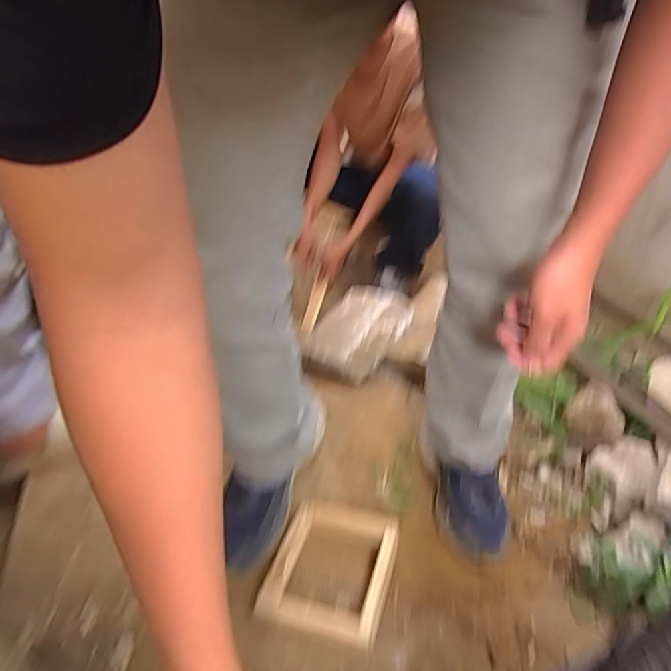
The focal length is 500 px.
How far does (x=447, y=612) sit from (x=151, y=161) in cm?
68.1

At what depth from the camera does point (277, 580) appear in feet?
2.269

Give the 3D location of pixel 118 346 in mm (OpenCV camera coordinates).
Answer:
(-113, 6, 267)

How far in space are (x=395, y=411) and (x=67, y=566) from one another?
0.634 meters

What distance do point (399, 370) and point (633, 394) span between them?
494 mm

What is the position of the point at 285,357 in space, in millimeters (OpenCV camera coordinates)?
(-57, 25, 580)

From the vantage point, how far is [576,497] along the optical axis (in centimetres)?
90.8

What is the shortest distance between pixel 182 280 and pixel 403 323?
0.850m

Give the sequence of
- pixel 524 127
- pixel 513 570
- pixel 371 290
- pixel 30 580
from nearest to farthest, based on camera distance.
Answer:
pixel 524 127, pixel 513 570, pixel 30 580, pixel 371 290

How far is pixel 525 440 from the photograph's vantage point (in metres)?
0.979

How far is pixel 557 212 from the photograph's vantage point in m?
0.515

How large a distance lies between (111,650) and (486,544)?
0.554 meters

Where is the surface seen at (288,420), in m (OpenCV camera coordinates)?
(-0.060, 0.112, 0.663)

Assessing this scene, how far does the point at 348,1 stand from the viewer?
1.328 feet

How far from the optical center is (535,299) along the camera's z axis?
0.461 meters

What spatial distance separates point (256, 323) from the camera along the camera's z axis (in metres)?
0.509

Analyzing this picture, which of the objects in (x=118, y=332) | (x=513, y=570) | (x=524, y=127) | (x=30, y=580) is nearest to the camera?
(x=118, y=332)

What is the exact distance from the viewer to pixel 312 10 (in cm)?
39.5

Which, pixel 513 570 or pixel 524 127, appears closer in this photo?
pixel 524 127

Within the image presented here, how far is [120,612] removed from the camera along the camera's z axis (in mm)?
757

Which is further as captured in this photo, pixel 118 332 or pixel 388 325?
pixel 388 325

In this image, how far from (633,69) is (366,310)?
0.795 m

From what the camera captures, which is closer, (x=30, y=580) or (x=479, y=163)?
(x=479, y=163)
